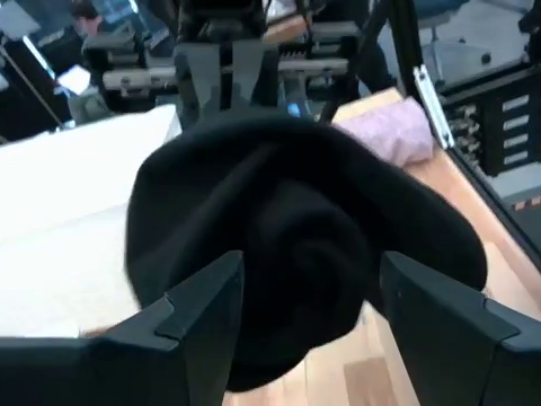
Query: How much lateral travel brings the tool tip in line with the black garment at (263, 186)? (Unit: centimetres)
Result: 1.6 cm to the left, more or less.
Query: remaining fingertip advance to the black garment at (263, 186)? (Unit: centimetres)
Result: 2.9 cm from the fingertips.
